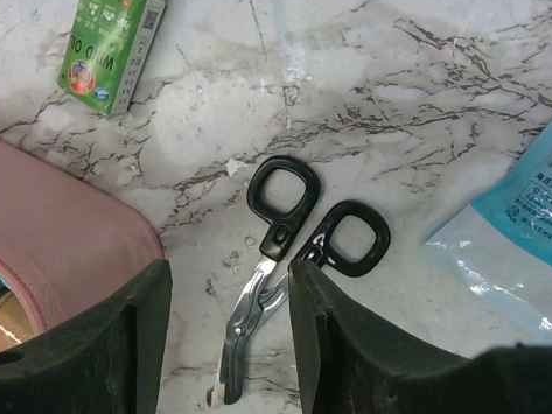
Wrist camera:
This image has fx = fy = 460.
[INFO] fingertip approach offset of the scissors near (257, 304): 2.9 centimeters.
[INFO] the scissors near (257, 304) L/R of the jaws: Right.
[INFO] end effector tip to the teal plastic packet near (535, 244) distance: 11.5 centimeters.
